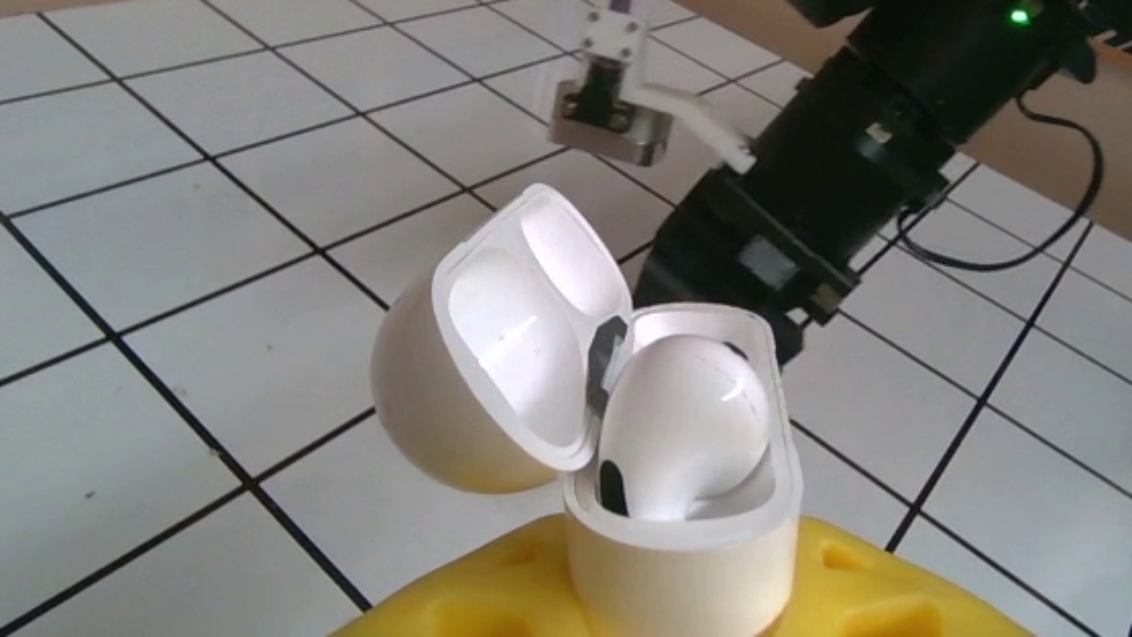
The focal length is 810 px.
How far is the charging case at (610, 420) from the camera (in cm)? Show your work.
Actual size ≈ 4.4 cm
Endpoints: (469, 239), (770, 626)
Size in pixels = √((770 − 469)² + (626 − 239)²) = 490 px
Distance = focal length × actual size / size in pixels = 810 × 4.4 / 490 = 7.3 cm
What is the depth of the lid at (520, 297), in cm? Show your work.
Actual size ≈ 2.0 cm
Endpoints: (472, 237), (598, 394)
Size in pixels = √((598 − 472)² + (394 − 237)²) = 201 px
Distance = focal length × actual size / size in pixels = 810 × 2.0 / 201 = 8.1 cm
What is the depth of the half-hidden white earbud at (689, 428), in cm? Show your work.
Actual size ≈ 1.4 cm
Endpoints: (603, 428), (766, 428)
Size in pixels = 766 − 603 = 163 px
Distance = focal length × actual size / size in pixels = 810 × 1.4 / 163 = 7.0 cm
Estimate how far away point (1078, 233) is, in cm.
62.1
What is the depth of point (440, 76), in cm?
57.7
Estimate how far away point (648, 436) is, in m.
0.069
